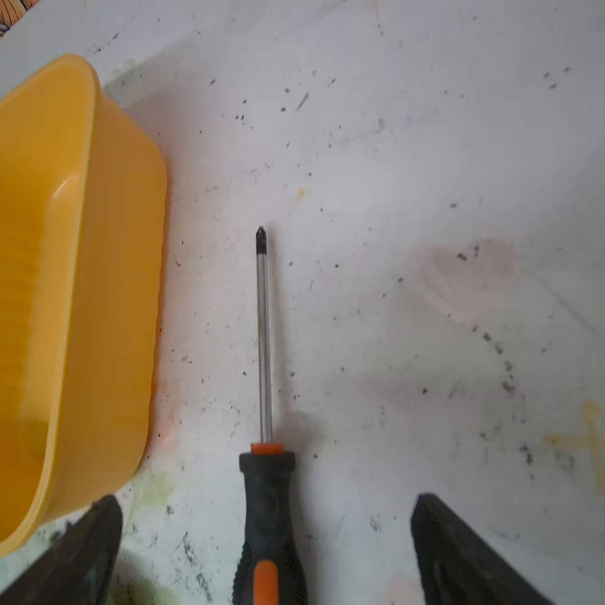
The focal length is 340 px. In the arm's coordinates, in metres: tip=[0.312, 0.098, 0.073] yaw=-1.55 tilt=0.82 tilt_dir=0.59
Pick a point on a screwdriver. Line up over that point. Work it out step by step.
Screwdriver: at (268, 583)
Where the gripper would land: (338, 464)
Offset right in the picture ≈ -0.023 m
Offset up in the picture ≈ -0.039 m
Picture right, in the arm's axes = (cos(yaw), sin(yaw)) = (cos(-1.55), sin(-1.55)) = (0.021, -1.000)
Picture up, in the arm's axes = (-sin(yaw), cos(yaw)) = (1.000, 0.021)
Move = offset right × picture right + offset up × picture up = -0.023 × (0.021, -1.000) + (-0.039) × (1.000, 0.021) = (-0.039, 0.022) m
Target = tip + move = (0.312, 0.098) + (-0.039, 0.022) = (0.273, 0.120) m
Distance to move = √((-0.039)² + 0.022²) = 0.045 m
Lined up before the move (within 0.02 m)? 0.045 ≥ 0.02, so no
